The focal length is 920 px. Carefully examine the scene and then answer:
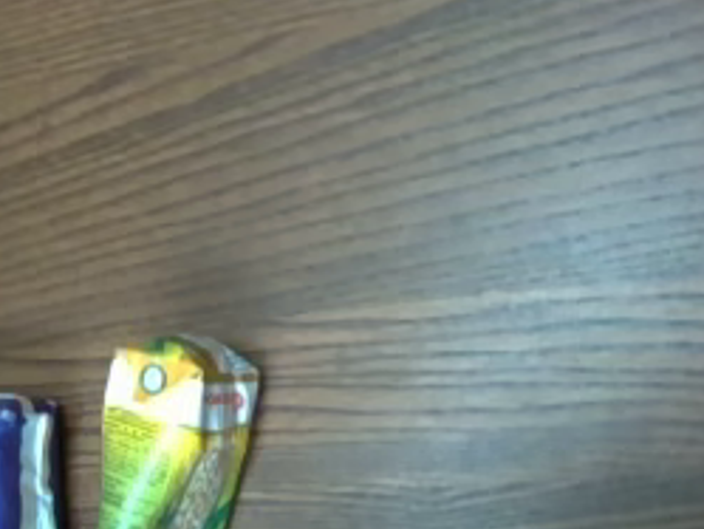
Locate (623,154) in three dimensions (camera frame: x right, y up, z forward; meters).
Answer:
(0.102, 0.041, 0.354)

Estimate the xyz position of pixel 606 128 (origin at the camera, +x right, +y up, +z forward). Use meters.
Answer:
(0.096, 0.051, 0.357)

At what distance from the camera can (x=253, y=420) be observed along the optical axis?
1.241 feet

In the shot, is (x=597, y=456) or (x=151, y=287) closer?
(x=597, y=456)

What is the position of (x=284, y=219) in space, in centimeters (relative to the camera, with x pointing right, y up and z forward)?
(-2.9, 1.8, 38.6)

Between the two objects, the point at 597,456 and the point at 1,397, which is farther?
the point at 1,397

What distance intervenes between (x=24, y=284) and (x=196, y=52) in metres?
0.13

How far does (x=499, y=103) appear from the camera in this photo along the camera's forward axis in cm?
36.8

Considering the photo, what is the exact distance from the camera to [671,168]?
34.9cm

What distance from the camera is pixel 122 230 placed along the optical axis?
1.329ft

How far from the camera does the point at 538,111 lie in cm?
36.4

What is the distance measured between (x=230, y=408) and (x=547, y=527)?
12.8cm

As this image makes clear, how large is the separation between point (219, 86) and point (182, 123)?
0.02m

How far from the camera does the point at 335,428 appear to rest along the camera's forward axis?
370mm

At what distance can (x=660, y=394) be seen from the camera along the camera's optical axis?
340 mm

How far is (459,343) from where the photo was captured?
361 mm

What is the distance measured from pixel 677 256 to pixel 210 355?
0.18 m

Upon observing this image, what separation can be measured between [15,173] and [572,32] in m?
0.25

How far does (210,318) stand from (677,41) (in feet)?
0.70

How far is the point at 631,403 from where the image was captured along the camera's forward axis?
0.34 metres

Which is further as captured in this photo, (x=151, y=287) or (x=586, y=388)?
(x=151, y=287)
